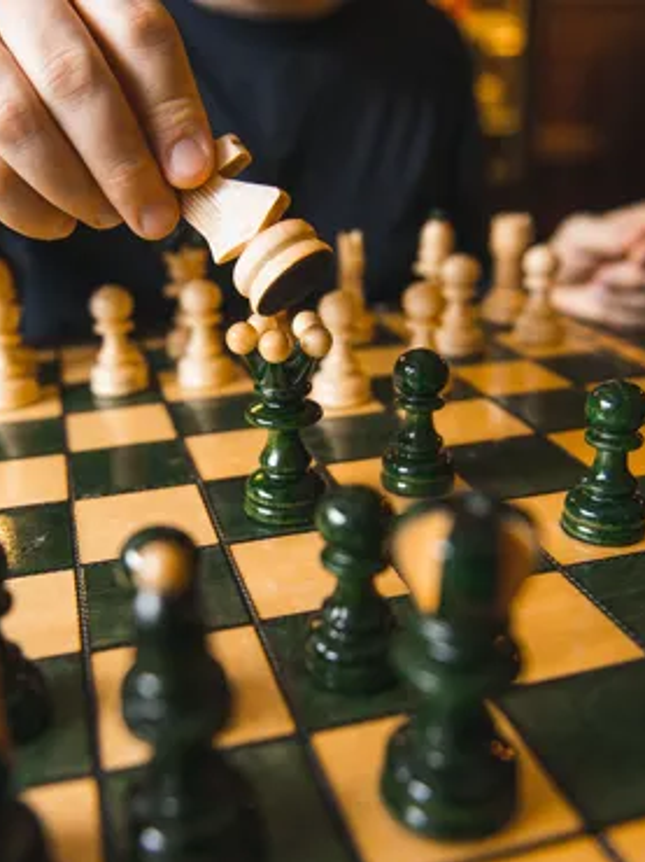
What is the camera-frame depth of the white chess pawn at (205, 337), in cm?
52.7
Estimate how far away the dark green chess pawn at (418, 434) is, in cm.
40.0
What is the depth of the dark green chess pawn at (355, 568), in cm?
28.9
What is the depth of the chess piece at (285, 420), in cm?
38.9
